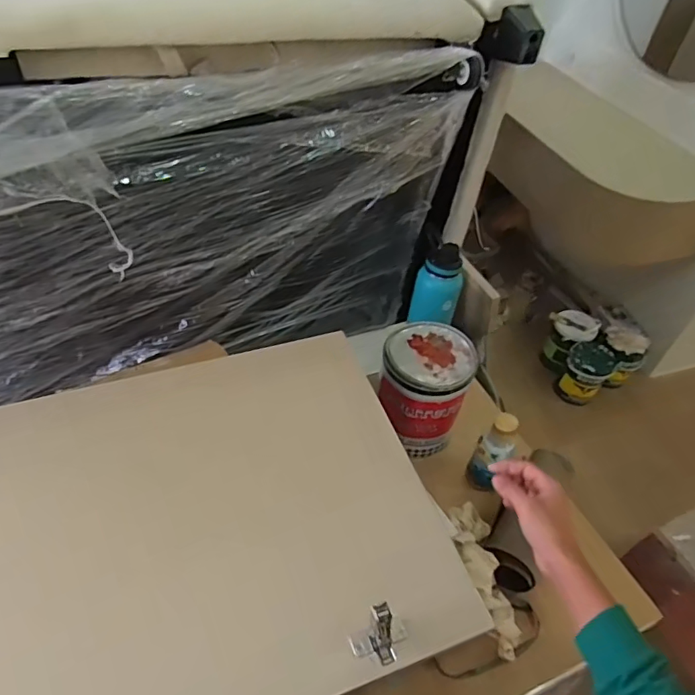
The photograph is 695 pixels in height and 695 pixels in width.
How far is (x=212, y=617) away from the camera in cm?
85.3

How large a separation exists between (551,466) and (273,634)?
0.544 metres

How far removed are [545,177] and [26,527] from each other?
1941 millimetres

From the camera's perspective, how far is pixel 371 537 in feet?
3.025

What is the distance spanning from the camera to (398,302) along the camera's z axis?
3.916 feet

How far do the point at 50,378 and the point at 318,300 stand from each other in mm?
531

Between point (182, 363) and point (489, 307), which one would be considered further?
point (489, 307)

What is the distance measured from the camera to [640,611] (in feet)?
2.849

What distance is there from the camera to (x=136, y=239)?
805mm

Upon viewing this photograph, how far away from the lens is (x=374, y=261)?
106.4 centimetres

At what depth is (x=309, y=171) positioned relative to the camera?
811 mm

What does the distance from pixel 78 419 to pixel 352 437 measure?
1.531 feet

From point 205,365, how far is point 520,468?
0.570m

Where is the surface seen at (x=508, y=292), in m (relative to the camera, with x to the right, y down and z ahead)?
(0.728, -0.247, 2.344)

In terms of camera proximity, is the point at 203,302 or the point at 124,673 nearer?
the point at 124,673

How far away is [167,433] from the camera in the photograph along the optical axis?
3.015 feet

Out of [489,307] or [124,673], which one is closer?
[124,673]

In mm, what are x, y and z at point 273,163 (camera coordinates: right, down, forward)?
(-113, -281, 792)

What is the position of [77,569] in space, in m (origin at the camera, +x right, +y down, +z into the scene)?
(-0.409, 0.336, 0.785)

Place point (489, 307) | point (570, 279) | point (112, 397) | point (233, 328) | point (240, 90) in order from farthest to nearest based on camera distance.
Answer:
point (570, 279), point (489, 307), point (233, 328), point (112, 397), point (240, 90)

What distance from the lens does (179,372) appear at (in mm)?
933

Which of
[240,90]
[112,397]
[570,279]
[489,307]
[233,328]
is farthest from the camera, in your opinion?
[570,279]

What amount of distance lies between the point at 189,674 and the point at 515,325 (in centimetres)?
192.5
